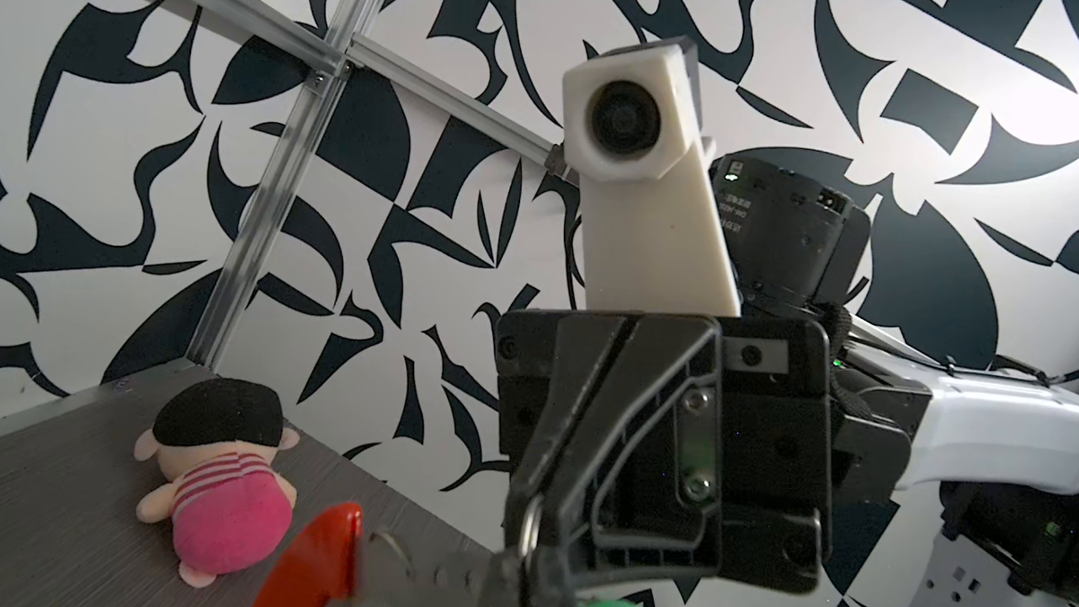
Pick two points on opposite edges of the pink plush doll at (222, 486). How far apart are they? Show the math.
Physical size ≈ 16.9 cm
Edges: (176, 396), (260, 560)
Size in pixels = sqrt((260 - 176)^2 + (560 - 396)^2) = 184 px
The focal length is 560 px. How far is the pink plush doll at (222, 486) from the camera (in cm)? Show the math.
Distance from the camera = focal length * physical size / size in pixels = 560 * 16.9 / 184 = 51.4 cm
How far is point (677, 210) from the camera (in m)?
0.169
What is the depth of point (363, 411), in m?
0.793
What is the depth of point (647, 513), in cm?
14.7
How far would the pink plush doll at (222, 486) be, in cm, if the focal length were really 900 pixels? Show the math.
Distance from the camera = focal length * physical size / size in pixels = 900 * 16.9 / 184 = 82.7 cm
